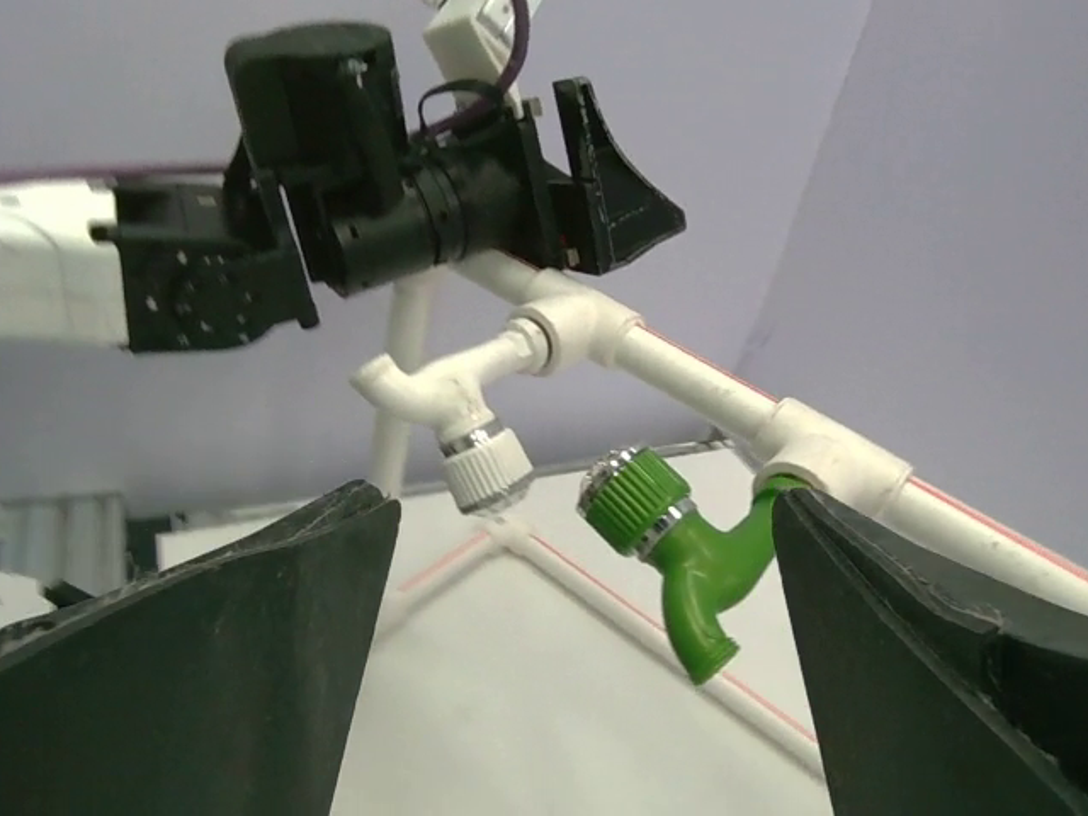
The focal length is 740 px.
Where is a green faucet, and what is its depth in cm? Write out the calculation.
Location: (697, 570)
Opposite edges: (584, 518), (755, 585)
Size in pixels = √((755 - 584)² + (585 - 518)²) = 184 px
Real size ≈ 6.6 cm
Distance from the camera = focal length × real size / size in pixels = 740 × 6.6 / 184 = 26.5 cm
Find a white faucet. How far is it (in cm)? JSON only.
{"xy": [464, 427], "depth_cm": 31.8}
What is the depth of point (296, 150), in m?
0.316
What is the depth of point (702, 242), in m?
0.864
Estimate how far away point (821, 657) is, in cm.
11.7
